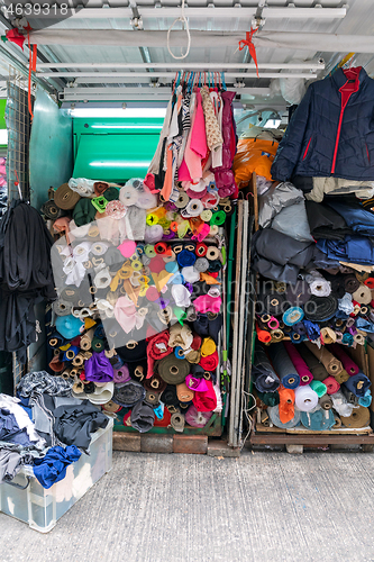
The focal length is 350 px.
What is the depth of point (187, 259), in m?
2.822
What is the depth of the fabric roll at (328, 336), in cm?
297.7
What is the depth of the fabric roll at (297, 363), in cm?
307.6
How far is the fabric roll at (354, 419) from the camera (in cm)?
317.4
